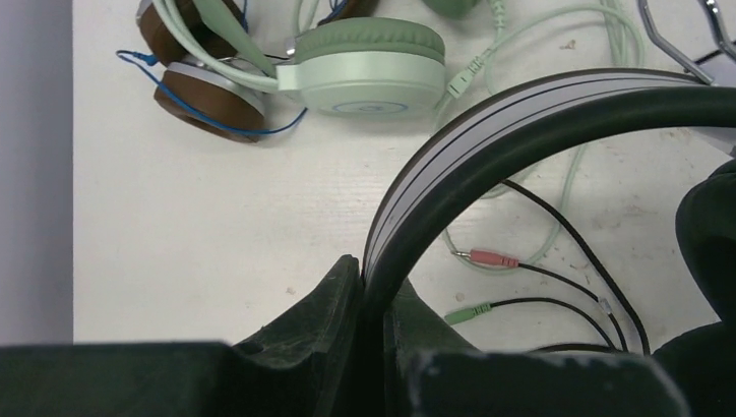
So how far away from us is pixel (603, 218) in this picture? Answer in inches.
Roughly 11.7in.
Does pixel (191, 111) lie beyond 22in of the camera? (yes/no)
No.
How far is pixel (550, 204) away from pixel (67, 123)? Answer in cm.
roughly 48.2cm
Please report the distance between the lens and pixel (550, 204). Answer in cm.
Close to 30.8cm.
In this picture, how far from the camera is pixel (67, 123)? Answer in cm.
About 47.3cm.
